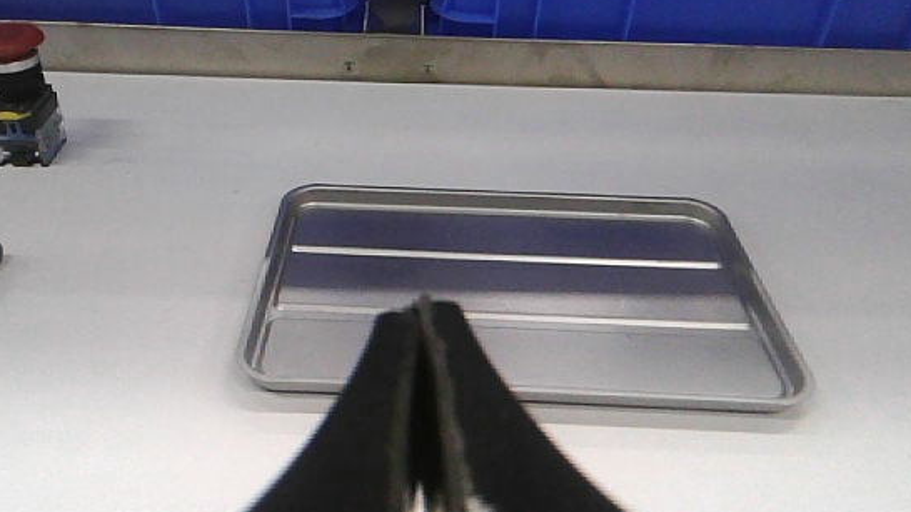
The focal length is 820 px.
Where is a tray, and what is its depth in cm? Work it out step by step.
Location: (601, 301)
Opposite edges: (260, 285), (773, 307)
Size in pixels = √((773 - 260)² + (307 - 285)²) = 513 px
Physical size ≈ 23.8 cm
Distance = focal length · physical size / size in pixels = 820 · 23.8 / 513 = 38.0 cm
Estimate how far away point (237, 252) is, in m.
0.42
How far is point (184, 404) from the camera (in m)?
0.33
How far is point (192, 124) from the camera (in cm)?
53.3
